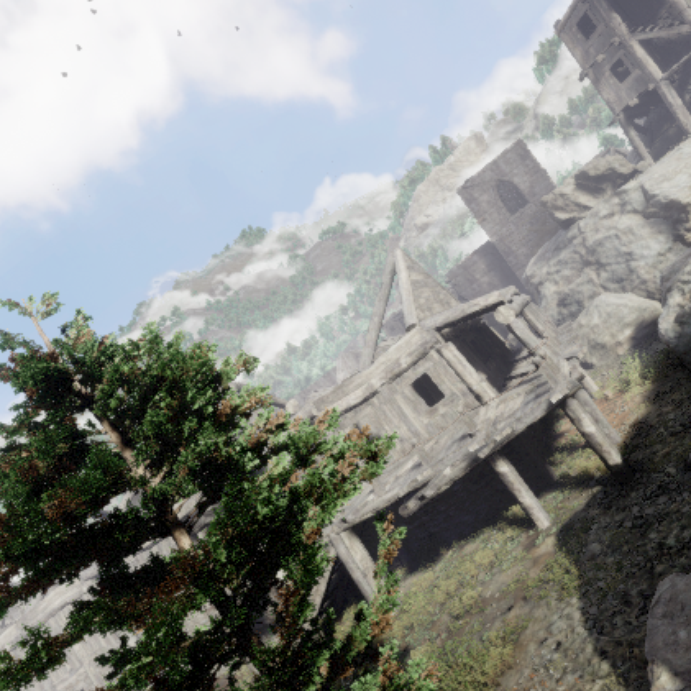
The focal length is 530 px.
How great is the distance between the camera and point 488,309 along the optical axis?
47.2 feet

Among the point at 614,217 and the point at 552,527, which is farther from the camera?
the point at 614,217

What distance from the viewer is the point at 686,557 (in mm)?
7874

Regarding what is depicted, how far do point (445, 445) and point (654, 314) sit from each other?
11.2 m

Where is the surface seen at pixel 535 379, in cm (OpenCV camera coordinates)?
(532, 94, 1413)

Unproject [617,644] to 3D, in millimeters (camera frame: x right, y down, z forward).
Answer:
(3970, 4313, 7433)

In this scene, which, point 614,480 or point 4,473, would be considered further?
point 614,480

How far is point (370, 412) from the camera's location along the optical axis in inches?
632

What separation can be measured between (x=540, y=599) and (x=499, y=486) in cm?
508

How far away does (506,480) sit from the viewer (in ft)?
40.5

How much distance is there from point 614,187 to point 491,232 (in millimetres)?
16593

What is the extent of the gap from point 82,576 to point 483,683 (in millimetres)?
17931

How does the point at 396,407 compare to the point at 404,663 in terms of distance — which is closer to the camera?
the point at 404,663

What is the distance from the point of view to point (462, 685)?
8.90 meters

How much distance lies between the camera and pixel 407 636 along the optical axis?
12.4m

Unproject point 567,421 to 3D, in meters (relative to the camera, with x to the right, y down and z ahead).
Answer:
(7.73, 2.60, 17.63)

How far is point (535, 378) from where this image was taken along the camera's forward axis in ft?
48.3

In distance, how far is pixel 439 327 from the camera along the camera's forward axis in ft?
49.1

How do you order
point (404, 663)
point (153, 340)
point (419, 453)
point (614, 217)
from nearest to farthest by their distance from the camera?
point (153, 340), point (404, 663), point (419, 453), point (614, 217)

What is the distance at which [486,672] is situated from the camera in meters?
8.65

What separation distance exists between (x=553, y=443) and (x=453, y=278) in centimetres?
2698

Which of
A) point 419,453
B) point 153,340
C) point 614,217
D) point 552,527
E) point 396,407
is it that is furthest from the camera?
point 614,217

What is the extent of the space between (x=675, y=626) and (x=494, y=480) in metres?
8.72
